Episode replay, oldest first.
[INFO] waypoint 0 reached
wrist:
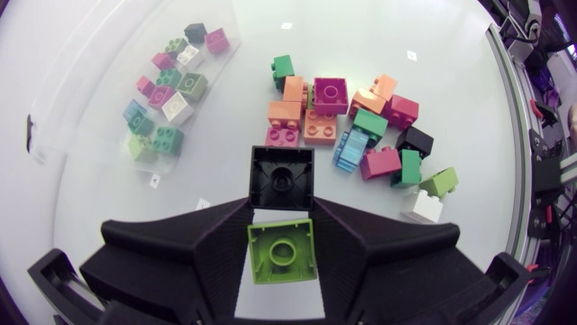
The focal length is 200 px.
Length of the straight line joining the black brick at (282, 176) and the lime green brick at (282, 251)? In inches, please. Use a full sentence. The real-world distance between the black brick at (282, 176) and the lime green brick at (282, 251) is approximately 1.6 inches.
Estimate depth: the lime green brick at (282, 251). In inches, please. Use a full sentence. The lime green brick at (282, 251) is at a depth of 3.6 inches.
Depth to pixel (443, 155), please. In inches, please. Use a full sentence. Pixel (443, 155) sits 7.2 inches from the camera.
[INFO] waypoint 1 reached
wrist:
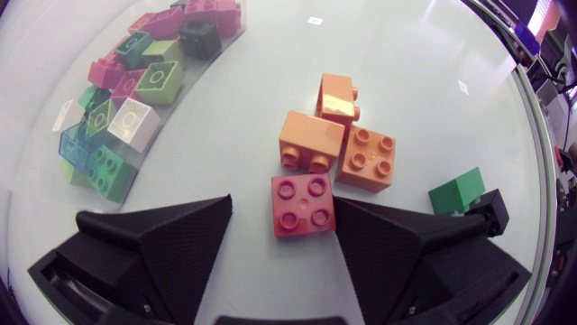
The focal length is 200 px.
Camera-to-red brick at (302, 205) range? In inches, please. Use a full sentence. The estimated depth of the red brick at (302, 205) from the camera is 3.9 inches.
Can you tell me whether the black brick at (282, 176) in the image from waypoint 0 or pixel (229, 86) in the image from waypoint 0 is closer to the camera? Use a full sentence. Comparing how far the black brick at (282, 176) in the image from waypoint 0 and pixel (229, 86) in the image from waypoint 0 are from the camera, the nearer is the black brick at (282, 176) in the image from waypoint 0.
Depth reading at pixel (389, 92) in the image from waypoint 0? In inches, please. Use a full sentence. Measured from the camera, pixel (389, 92) in the image from waypoint 0 is 7.2 inches away.
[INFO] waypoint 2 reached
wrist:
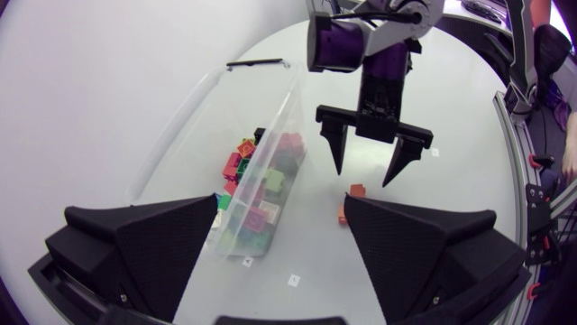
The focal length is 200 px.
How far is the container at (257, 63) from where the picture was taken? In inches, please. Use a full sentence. The z-distance from the camera to the container at (257, 63) is 11.8 inches.
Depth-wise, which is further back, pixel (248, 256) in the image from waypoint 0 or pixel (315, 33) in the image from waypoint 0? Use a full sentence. Comparing pixel (248, 256) in the image from waypoint 0 with pixel (315, 33) in the image from waypoint 0, the object at greater depth is pixel (315, 33) in the image from waypoint 0.
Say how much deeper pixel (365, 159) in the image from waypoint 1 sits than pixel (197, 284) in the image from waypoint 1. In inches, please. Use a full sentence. The depth of pixel (365, 159) in the image from waypoint 1 minus the depth of pixel (197, 284) in the image from waypoint 1 comes out to 1.7 inches.
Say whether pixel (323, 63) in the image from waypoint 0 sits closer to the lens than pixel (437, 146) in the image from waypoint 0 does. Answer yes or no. no
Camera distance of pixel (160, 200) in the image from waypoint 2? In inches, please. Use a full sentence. The z-distance from the camera to pixel (160, 200) in the image from waypoint 2 is 10.7 inches.
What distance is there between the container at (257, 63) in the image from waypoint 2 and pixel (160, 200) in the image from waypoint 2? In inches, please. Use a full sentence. Measured in 3D, the distance from the container at (257, 63) in the image from waypoint 2 to pixel (160, 200) in the image from waypoint 2 is 10.3 inches.
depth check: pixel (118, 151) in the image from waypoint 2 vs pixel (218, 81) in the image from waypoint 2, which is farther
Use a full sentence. Between pixel (118, 151) in the image from waypoint 2 and pixel (218, 81) in the image from waypoint 2, the object deeper in the scene is pixel (118, 151) in the image from waypoint 2.
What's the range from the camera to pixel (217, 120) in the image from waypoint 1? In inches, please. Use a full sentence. The camera is separated from pixel (217, 120) in the image from waypoint 1 by 5.7 inches.
